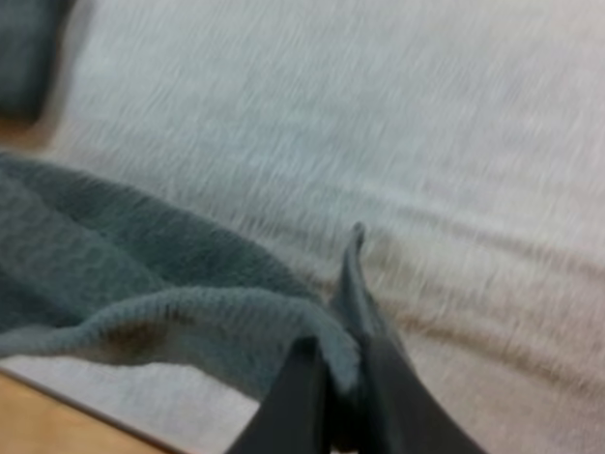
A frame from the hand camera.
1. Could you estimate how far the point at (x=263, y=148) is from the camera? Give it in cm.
45.6
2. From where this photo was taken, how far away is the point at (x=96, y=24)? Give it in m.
0.518
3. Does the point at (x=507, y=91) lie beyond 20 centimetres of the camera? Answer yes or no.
yes
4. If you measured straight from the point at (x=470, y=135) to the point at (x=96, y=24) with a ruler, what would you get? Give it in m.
0.332
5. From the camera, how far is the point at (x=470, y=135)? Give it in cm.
41.4
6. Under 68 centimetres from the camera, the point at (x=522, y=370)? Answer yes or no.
yes
